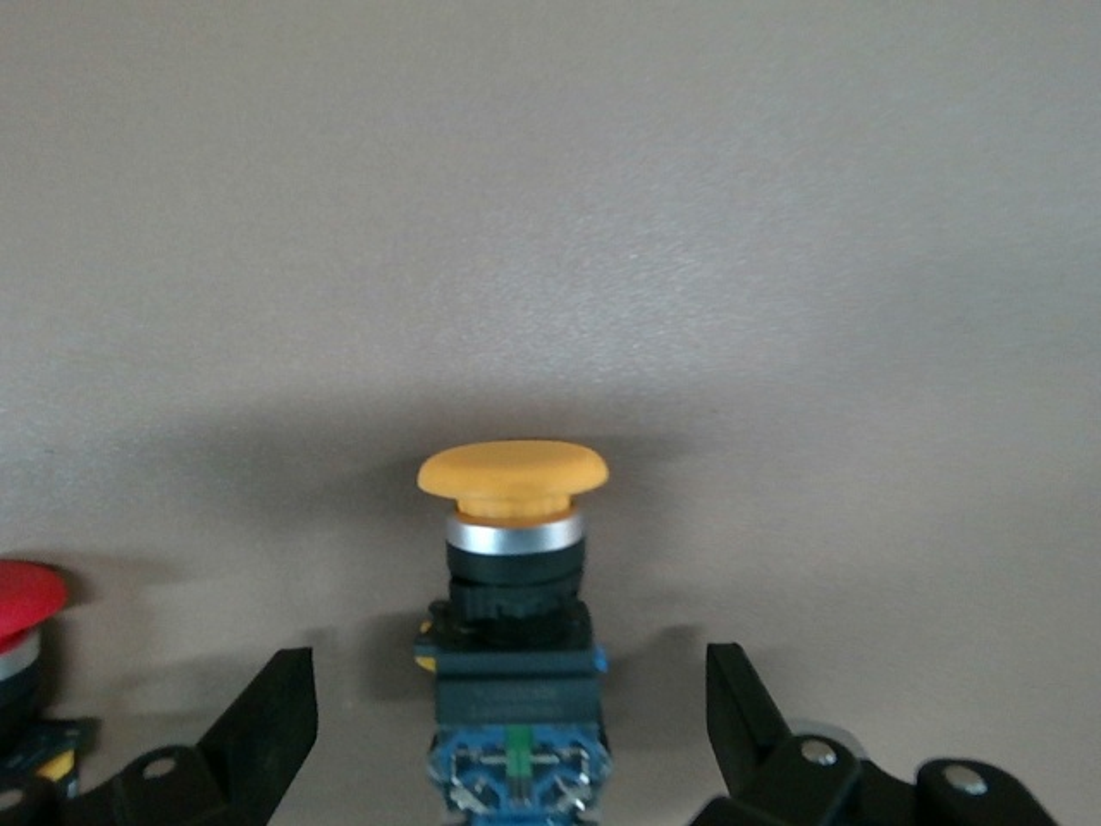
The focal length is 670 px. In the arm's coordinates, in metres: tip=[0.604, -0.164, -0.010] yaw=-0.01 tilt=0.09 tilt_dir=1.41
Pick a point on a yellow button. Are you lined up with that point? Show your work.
Yellow button: pixel (513, 567)
Going straight down, the gripper lands at: (510, 658)
Gap right in the image: about 0.002 m
Gap up in the image: about 0.029 m
Image right, in the arm's axes = (cos(yaw), sin(yaw)) = (cos(-0.01), sin(-0.01)) = (1.000, -0.010)
Image up, in the arm's axes = (-sin(yaw), cos(yaw)) = (0.010, 1.000)
Move = gap right * image right + gap up * image up = 0.002 * (1.000, -0.010) + 0.029 * (0.010, 1.000) = (0.002, 0.029) m
New position = tip + move = (0.604, -0.164) + (0.002, 0.029) = (0.606, -0.135) m
Distance to move = sqrt(0.002^2 + 0.029^2) = 0.029 m
Lined up (within 0.02 m)? 0.029 >= 0.02, so no
